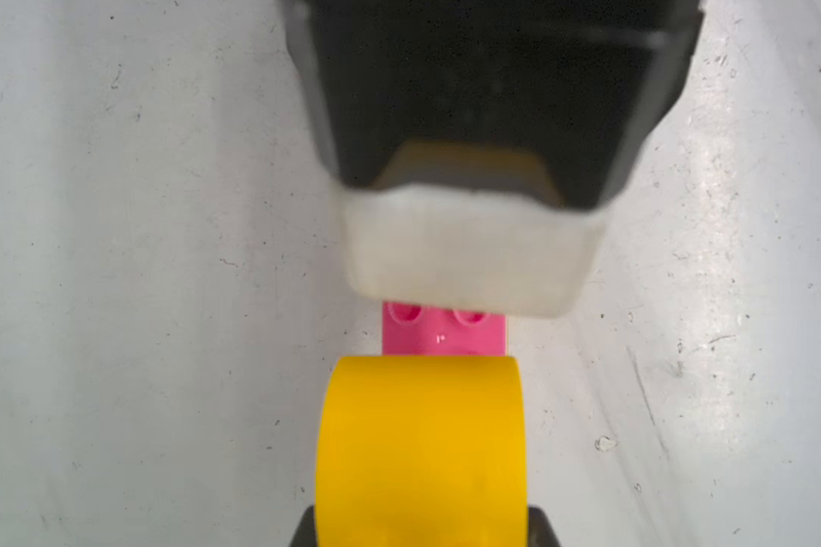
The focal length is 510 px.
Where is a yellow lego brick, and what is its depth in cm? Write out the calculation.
Pixel: (420, 513)
Endpoints: (316, 524), (526, 524)
Apparent size = 526 - 316 = 210 px
True size ≈ 3.1 cm
Distance = focal length * true size / apparent size = 510 * 3.1 / 210 = 7.5 cm
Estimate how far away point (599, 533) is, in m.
0.197
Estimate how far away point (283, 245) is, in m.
0.207
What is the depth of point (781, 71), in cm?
19.3
